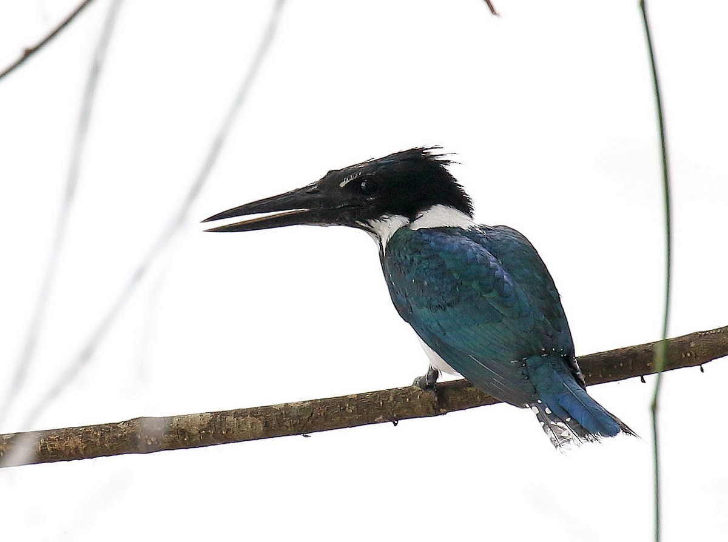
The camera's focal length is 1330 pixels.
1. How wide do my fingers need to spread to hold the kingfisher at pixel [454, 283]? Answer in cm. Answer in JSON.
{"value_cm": 9.6}
